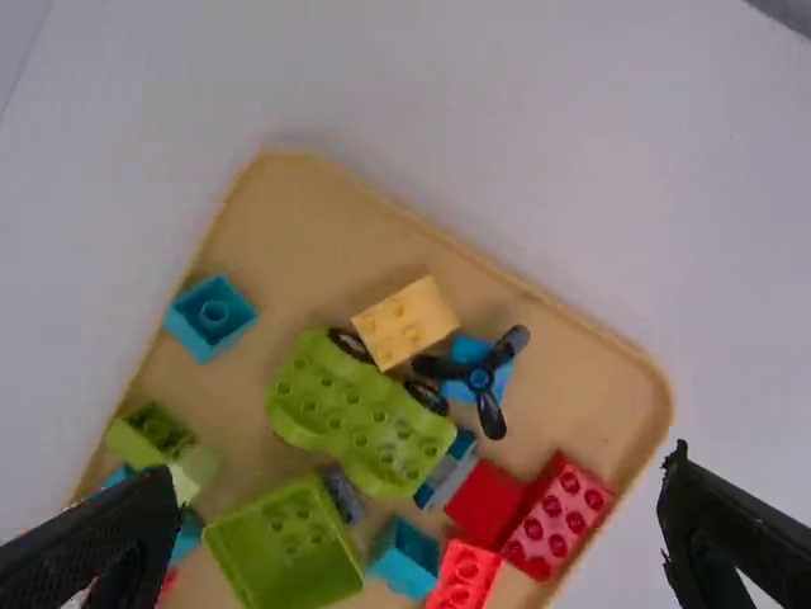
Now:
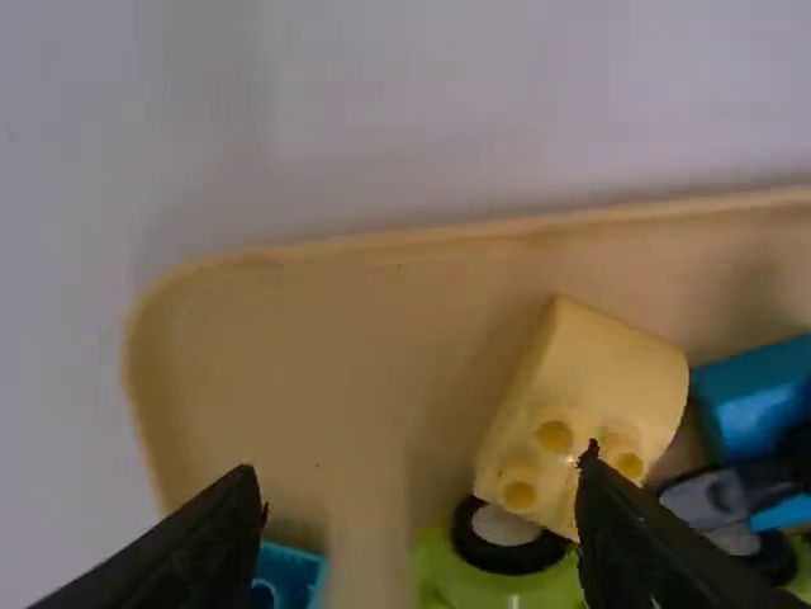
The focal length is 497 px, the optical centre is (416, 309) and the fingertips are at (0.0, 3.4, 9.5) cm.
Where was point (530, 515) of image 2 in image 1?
[368, 342]
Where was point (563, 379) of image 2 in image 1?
[410, 298]
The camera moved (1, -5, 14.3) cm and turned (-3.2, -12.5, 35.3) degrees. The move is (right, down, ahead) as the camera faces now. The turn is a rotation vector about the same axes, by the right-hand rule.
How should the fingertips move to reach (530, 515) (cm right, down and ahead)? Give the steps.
Match in image 1: (368, 342)
Lens distortion: small
Without the rotation = (368, 342) rotated by (3.2, 12.5, -35.3) degrees = (490, 305)
Disparity in y = 305 − 515 = -210 px
Pixels from centre = 305 − 309 = -4 px
Depth = (focal length × move down − pixels from centre × move ahead) / disparity = (497 × (-5) − (-4) × 14.3) / (-210) = (-2485 − (-57.2)) / (-210) = -2427.8 / (-210) = 11.6 cm
Right of the camera = (x − centre x) × depth / focal length = (530 − 416) × 11.6 / 497 = 2.7 cm
Down from the camera = (y − centre y) × depth / focal length = (515 − 309) × 11.6 / 497 = 4.8 cm
Offset = (right, down, depth) − fingertips = (2.7, 4.8, 11.6) − (0.0, 3.4, 9.5) = (2.7, 1.4, 2.1) cm
Between the fingers? no
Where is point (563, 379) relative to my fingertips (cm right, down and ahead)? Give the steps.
Match in image 1: (410, 298)
Lens distortion: small
Without the rotation = (410, 298) rotated by (3.2, 12.5, -35.3) degrees = (499, 244)
Disparity in y = 244 − 379 = -135 px
Pixels from centre = 244 − 309 = -65 px
Depth = (focal length × move down − pixels from centre × move ahead) / disparity = (497 × (-5) − (-65) × 14.3) / (-135) = (-2485 − (-929.5)) / (-135) = -1555.5 / (-135) = 11.5 cm
Right of the camera = (x − centre x) × depth / focal length = (563 − 416) × 11.5 / 497 = 3.4 cm
Down from the camera = (y − centre y) × depth / focal length = (379 − 309) × 11.5 / 497 = 1.6 cm
Offset = (right, down, depth) − fingertips = (3.4, 1.6, 11.5) − (0.0, 3.4, 9.5) = (3.4, -1.8, 2.0) cm
Between the fingers? no
